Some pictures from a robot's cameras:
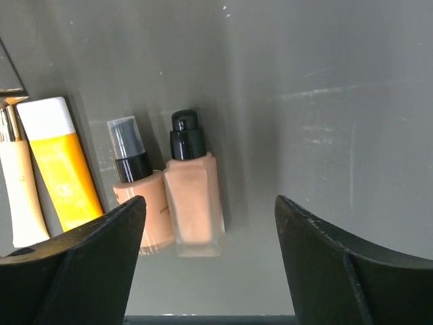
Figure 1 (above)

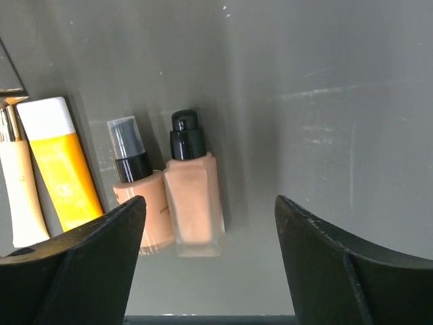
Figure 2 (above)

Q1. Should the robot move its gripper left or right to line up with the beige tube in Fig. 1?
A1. left

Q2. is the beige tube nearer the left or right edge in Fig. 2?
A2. left

